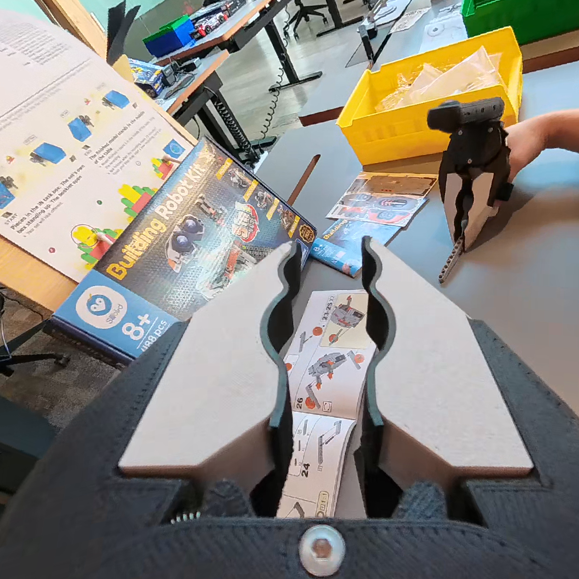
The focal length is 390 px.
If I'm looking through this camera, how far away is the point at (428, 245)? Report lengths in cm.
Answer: 53.6 cm, roughly.
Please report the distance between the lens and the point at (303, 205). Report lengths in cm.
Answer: Roughly 75.9 cm.
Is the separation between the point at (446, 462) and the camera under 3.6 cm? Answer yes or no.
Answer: no
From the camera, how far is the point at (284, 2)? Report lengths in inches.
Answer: Its depth is about 112.3 in.
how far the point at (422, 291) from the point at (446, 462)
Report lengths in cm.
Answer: They're about 4.9 cm apart.
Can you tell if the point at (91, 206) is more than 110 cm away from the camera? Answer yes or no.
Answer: no
